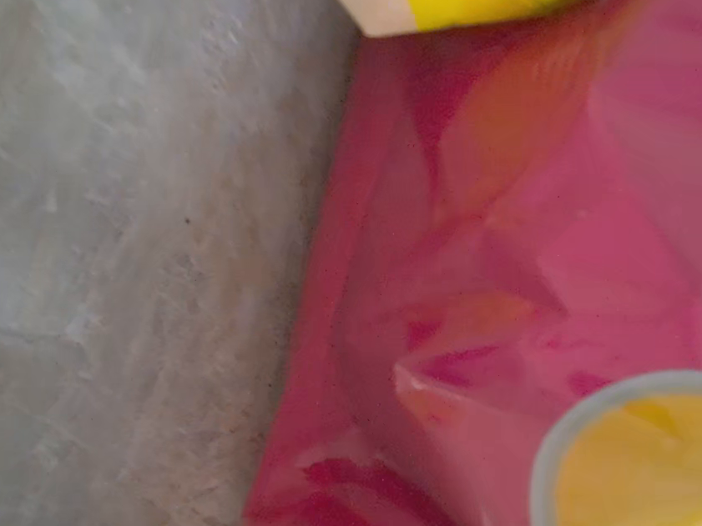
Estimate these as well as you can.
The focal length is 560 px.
- How far from the camera would you say the magenta bag at pixel [590, 217] is in mm? Number only.
= 80
- distance from camera to the spot at [583, 212] in mm? Number only.
= 81
- Give the depth of the spot at [145, 67] relative to the camera. Measure in mm. Number only.
= 97
